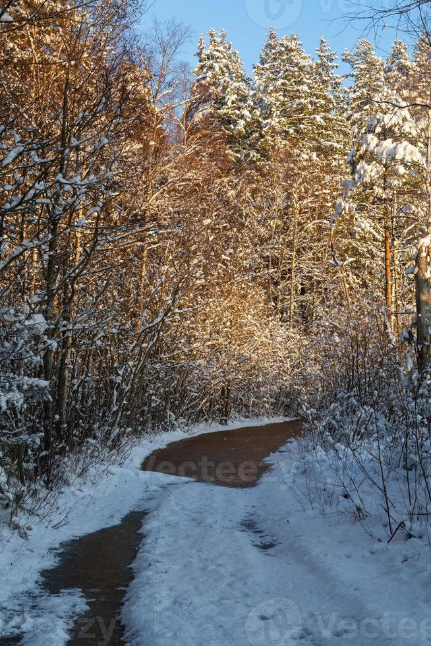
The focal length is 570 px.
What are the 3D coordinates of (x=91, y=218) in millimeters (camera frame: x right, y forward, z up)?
(-2349, 10719, 1976)

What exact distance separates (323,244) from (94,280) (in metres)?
23.1

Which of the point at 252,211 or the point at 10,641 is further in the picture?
the point at 252,211

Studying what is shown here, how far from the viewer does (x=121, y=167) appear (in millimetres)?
8102

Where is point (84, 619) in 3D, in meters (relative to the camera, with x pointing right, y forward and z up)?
(-0.97, 4.19, -2.20)

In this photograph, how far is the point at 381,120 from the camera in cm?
1284

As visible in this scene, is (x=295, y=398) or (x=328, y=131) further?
(x=328, y=131)

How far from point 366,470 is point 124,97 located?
5759 millimetres

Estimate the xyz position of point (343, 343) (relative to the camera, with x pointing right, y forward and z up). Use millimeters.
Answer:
(2957, 13141, -481)

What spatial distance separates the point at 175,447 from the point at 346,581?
373 inches

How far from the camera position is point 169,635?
12.7 ft

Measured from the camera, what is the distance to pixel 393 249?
23.5 m

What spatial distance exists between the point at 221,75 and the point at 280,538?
3058 cm

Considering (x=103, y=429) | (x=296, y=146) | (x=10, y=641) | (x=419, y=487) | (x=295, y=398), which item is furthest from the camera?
(x=296, y=146)

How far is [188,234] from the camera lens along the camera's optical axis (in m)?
15.0

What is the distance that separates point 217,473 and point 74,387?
3129mm

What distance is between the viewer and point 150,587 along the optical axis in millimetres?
4734

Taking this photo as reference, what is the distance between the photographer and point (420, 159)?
43.4 ft

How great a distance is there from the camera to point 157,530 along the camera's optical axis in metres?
6.51

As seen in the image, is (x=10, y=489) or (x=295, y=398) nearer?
(x=10, y=489)

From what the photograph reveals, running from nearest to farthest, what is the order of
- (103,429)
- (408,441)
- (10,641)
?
(10,641) → (408,441) → (103,429)

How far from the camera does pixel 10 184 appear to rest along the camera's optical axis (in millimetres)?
5324

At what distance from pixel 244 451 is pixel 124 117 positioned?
8256 mm
